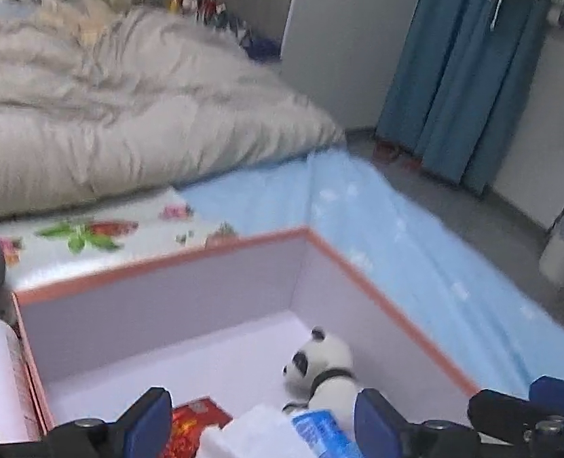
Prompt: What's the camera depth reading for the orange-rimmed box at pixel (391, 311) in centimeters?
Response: 45.4cm

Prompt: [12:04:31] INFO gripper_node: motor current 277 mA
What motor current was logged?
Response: 277 mA

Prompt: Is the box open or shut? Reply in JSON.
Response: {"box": "open"}

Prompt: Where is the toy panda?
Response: The toy panda is in the box, next to a blue and white item.

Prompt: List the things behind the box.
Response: Behind the box are a rumpled beige cover, a light blue sheet, a floral cloth and a blue curtain.

